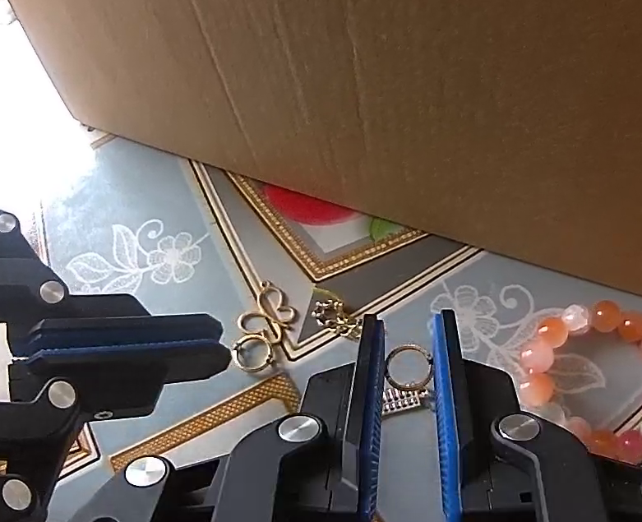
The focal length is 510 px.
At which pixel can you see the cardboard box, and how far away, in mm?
[444,62], 101 mm

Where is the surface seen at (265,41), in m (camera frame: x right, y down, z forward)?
(-0.016, -0.056, 0.121)

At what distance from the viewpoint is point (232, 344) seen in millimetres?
164

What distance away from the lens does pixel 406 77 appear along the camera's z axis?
4.36 inches

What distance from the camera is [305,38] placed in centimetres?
11.4

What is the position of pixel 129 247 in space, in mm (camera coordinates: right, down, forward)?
(-76, -4, 190)

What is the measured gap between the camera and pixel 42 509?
0.091m

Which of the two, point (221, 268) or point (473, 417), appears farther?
point (221, 268)

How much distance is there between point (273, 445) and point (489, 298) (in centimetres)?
10.1

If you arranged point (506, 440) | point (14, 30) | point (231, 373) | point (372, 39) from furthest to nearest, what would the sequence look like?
point (14, 30)
point (231, 373)
point (372, 39)
point (506, 440)

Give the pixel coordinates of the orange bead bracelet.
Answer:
[599, 375]

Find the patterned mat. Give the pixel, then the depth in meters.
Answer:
(140, 187), 0.206 meters

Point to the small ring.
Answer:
[406, 364]

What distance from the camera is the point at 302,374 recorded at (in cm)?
15.4

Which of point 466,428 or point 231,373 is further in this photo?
point 231,373

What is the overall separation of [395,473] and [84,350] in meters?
0.090

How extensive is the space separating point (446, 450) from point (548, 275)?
9.7cm

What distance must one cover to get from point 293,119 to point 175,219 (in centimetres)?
7.2

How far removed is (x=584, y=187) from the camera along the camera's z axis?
0.374ft

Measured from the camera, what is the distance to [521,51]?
0.291 ft

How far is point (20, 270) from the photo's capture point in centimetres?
12.2
